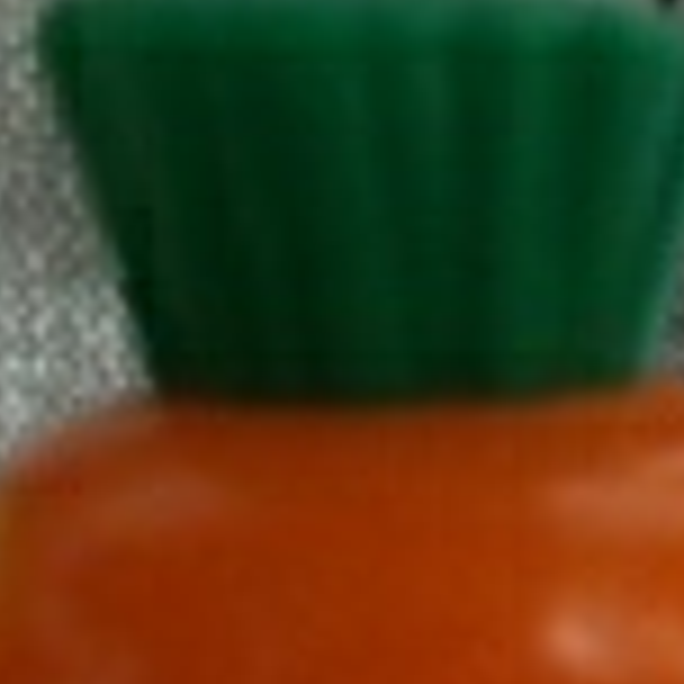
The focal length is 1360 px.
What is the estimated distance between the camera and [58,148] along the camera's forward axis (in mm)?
133

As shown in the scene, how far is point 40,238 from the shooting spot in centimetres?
13.6

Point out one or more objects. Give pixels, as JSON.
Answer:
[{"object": "carrot", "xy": [355, 679]}]

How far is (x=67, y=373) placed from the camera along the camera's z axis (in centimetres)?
14.2

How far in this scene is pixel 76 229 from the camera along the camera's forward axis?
0.14 metres

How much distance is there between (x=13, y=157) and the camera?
13.3 centimetres

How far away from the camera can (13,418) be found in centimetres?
14.2
